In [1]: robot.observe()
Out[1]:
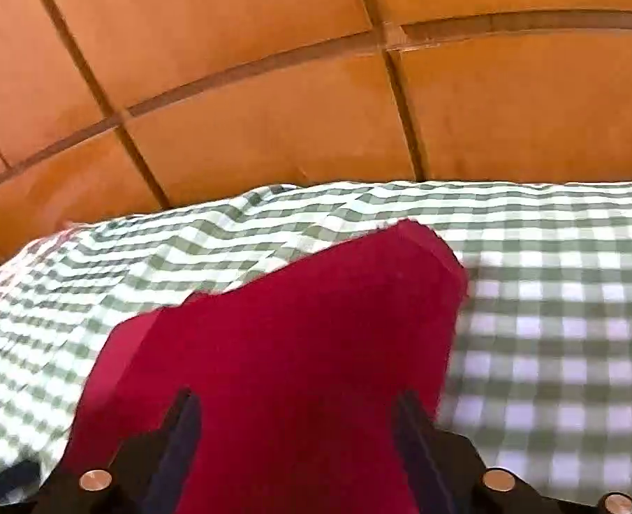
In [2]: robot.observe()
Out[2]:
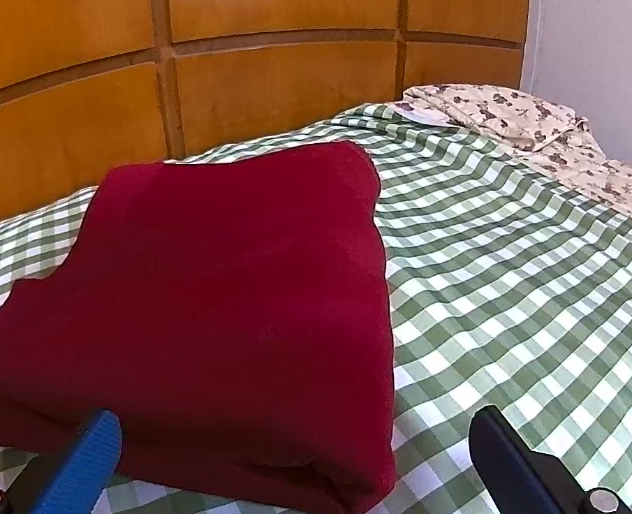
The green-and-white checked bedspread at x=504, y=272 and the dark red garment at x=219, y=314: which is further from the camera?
green-and-white checked bedspread

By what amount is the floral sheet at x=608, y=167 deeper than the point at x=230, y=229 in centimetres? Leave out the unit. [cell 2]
32.4

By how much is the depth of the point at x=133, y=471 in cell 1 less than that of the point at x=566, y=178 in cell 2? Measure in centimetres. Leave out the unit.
43.9

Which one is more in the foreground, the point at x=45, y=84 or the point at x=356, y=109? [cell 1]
point at x=356, y=109

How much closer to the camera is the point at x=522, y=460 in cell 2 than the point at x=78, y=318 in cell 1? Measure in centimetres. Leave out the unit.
34.5

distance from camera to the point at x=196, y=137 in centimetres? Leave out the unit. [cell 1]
52.2

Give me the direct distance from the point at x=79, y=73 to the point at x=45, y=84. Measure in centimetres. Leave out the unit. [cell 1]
8.9

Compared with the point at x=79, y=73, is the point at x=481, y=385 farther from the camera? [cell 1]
no

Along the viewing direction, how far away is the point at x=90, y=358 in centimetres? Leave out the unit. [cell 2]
15.8

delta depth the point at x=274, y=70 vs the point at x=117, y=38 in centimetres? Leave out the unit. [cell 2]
13.6

